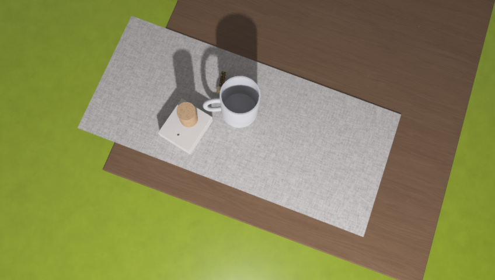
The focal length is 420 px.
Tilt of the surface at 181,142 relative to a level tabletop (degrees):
0
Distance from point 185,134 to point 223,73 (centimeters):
16.5
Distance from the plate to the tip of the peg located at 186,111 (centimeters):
5.8
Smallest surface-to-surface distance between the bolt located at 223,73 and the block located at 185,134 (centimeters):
5.7
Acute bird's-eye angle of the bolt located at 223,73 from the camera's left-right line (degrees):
82
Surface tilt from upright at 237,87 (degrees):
0
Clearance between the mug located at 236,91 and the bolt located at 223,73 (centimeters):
0.8
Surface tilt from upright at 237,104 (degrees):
90
